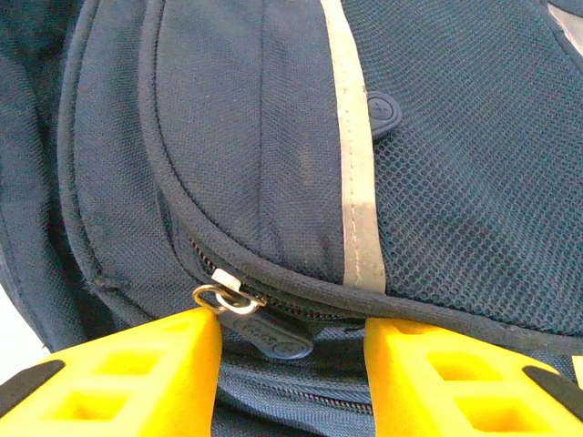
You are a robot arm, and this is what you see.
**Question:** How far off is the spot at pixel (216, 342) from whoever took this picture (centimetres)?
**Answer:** It's about 8.9 centimetres away.

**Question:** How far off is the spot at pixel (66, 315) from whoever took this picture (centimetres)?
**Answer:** It's about 11.2 centimetres away.

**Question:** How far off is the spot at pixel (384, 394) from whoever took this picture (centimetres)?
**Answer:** It's about 7.7 centimetres away.

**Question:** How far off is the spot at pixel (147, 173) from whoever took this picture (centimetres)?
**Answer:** It's about 9.9 centimetres away.

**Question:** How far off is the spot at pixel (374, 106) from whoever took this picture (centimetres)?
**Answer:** It's about 9.5 centimetres away.

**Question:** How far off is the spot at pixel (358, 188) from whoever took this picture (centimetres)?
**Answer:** It's about 8.4 centimetres away.

